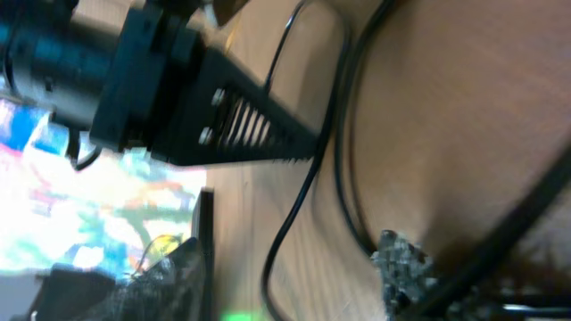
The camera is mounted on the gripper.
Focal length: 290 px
Pixel (x=506, y=291) is at a depth of 2.8 in.
Pixel (x=525, y=84) sits 3.1 in from the camera.
Pixel (x=100, y=211) lies at roughly 38.3 in from the camera.
Pixel (x=554, y=246) lies at roughly 2.6 in from the camera.
The depth at pixel (x=542, y=78) is 2.9 in.
Pixel (x=506, y=291) lies at a distance from pixel (x=542, y=78) of about 2.2 in.
The z-distance from the camera to pixel (x=81, y=256) is 43.0 in.
Taking depth into account, pixel (x=100, y=211) and pixel (x=81, y=256) are 10.6 in apart.
